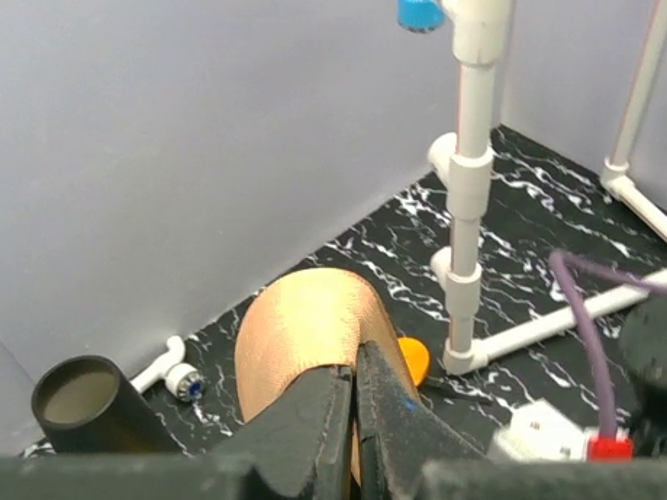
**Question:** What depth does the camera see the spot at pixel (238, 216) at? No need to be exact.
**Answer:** Estimated at 76 centimeters.

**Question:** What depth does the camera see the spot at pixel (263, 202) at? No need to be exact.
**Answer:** Estimated at 78 centimeters.

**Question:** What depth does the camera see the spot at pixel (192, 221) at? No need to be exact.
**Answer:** Estimated at 71 centimeters.

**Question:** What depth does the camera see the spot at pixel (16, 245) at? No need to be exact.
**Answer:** Estimated at 58 centimeters.

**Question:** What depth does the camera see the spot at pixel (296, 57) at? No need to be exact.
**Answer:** Estimated at 70 centimeters.

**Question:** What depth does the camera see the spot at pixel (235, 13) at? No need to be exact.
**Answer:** Estimated at 62 centimeters.

